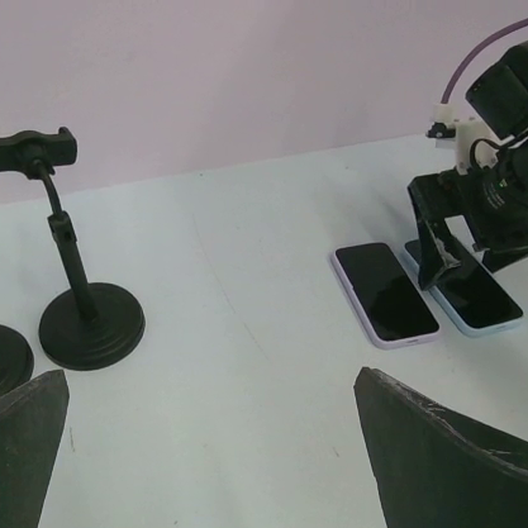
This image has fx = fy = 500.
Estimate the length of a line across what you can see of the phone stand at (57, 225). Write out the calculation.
Actual size ≈ 22.9 cm
Opposite edges: (26, 130), (104, 366)
Size in pixels = √((104 - 26)² + (366 - 130)²) = 249 px
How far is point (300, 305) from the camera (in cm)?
55.2
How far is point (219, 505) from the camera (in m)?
0.409
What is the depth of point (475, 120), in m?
0.495
